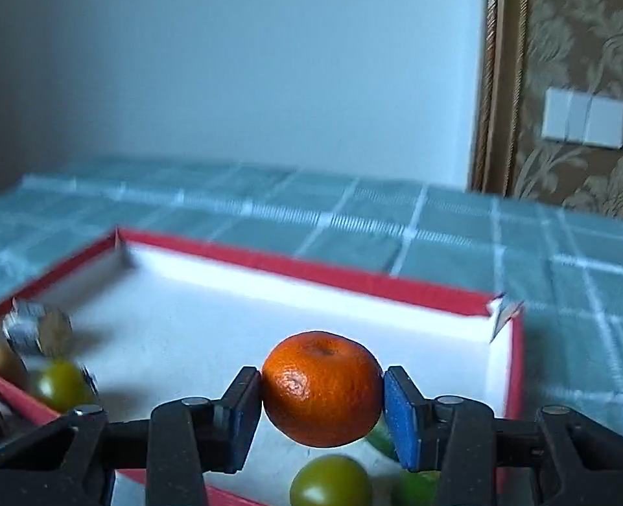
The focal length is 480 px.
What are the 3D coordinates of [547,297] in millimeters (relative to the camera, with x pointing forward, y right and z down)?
(380, 202, 37)

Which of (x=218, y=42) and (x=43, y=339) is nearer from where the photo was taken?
(x=43, y=339)

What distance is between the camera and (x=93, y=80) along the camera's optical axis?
86.9 centimetres

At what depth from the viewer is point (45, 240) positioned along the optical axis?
462 millimetres

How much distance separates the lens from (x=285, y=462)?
8.98 inches

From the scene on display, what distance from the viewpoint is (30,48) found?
840mm

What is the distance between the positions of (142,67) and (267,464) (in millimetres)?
843

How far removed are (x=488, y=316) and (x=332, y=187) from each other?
1.154ft

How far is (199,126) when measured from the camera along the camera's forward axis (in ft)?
2.951

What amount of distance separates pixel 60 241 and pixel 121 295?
15.9cm

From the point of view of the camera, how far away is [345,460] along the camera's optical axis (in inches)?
7.57

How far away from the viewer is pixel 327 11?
0.799m

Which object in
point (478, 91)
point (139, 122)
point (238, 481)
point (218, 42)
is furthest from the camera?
point (139, 122)

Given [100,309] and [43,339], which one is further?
[100,309]

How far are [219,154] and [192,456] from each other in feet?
2.925

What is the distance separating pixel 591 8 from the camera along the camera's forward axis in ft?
2.244

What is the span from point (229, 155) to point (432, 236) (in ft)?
1.778

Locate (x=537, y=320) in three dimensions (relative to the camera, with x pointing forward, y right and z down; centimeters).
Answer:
(34.8, 17.7, 5.2)

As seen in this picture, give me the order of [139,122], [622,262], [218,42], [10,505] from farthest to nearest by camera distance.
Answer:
[139,122] > [218,42] > [622,262] > [10,505]

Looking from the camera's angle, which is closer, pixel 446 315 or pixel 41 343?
pixel 41 343

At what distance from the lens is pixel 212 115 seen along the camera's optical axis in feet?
2.922

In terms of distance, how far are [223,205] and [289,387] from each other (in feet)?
1.477

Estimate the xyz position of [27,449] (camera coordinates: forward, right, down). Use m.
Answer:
(0.070, -0.050, 0.034)
